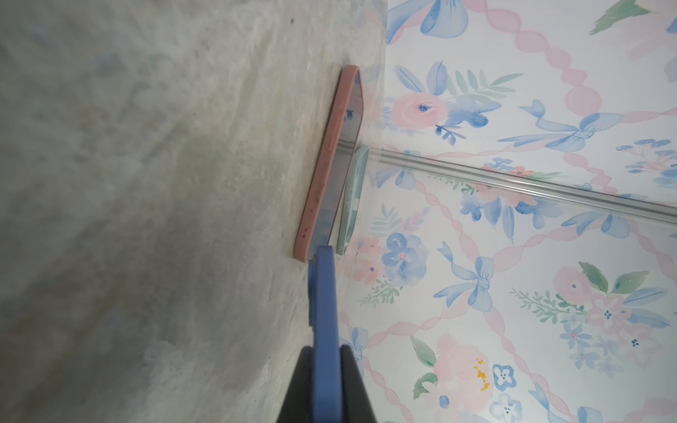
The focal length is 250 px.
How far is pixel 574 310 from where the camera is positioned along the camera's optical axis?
699 mm

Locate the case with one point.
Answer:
(323, 303)

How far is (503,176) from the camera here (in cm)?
75.6

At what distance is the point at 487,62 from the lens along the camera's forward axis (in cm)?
41.7

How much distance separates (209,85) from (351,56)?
17.3 centimetres

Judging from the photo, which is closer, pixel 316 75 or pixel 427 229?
pixel 316 75

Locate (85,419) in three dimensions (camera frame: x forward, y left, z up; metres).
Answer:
(0.059, 0.064, -0.049)

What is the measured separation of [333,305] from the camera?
0.088 metres

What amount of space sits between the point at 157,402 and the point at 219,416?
61 millimetres

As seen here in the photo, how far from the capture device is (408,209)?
80.8 cm

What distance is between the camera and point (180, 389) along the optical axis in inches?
3.66

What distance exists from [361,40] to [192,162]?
223 millimetres

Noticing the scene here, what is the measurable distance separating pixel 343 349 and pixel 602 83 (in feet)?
1.823

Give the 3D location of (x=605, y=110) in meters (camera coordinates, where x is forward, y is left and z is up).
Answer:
(0.456, -0.450, 0.159)

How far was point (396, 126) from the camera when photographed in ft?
2.195

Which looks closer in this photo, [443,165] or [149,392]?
[149,392]

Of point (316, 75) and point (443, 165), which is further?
point (443, 165)

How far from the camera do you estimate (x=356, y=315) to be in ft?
2.545
